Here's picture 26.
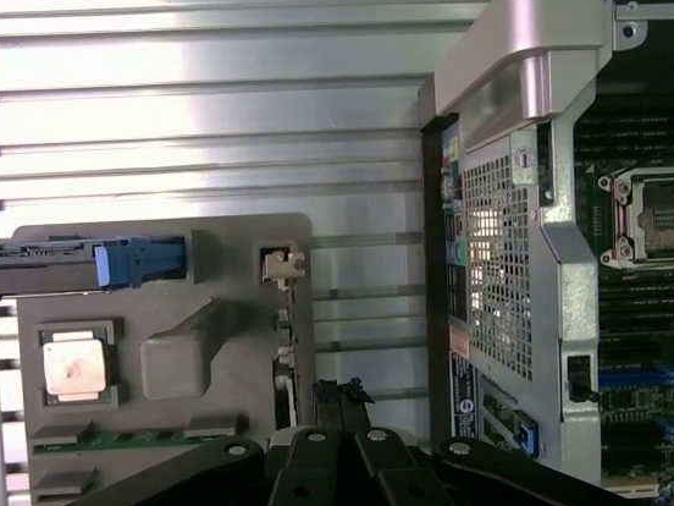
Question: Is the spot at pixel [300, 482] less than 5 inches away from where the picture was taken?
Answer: Yes.

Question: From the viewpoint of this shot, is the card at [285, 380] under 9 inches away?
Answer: No.

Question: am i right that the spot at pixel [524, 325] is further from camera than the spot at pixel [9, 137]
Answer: No.

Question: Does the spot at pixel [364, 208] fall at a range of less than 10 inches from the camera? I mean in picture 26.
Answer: No.

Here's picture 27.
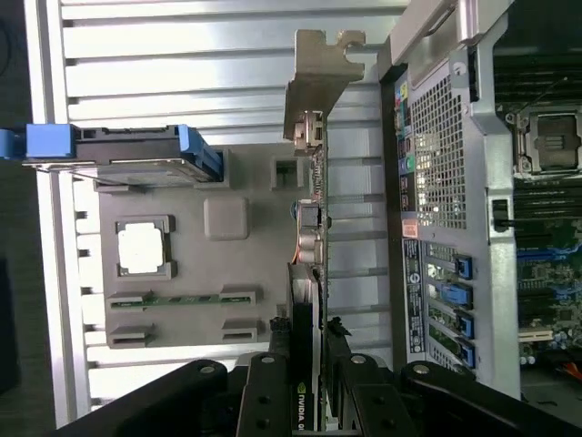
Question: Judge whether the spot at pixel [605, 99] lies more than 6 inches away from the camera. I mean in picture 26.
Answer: Yes.

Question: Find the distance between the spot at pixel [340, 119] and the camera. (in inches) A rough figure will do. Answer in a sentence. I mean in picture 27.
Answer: Seen from the camera, the spot at pixel [340, 119] lies at a depth of 15 inches.

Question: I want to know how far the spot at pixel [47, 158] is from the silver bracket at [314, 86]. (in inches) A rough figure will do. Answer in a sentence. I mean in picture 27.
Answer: The spot at pixel [47, 158] and the silver bracket at [314, 86] sit about 7 inches from each other.

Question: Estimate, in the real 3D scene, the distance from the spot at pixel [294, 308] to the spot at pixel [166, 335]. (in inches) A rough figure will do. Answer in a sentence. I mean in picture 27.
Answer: The actual distance between the spot at pixel [294, 308] and the spot at pixel [166, 335] is close to 11 inches.

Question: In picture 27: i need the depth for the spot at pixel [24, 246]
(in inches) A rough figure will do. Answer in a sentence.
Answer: In camera coordinates, the spot at pixel [24, 246] has a depth of 49 inches.

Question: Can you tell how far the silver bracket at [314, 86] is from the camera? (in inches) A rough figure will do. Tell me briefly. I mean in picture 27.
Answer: The depth of the silver bracket at [314, 86] is 5 inches.

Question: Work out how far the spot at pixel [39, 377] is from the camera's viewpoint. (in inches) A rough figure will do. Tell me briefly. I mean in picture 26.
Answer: The spot at pixel [39, 377] sits 13 inches from the camera.

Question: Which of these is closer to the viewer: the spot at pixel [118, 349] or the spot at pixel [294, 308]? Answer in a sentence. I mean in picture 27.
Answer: Between the spot at pixel [294, 308] and the spot at pixel [118, 349], the nearer to the camera turns out to be the spot at pixel [294, 308].

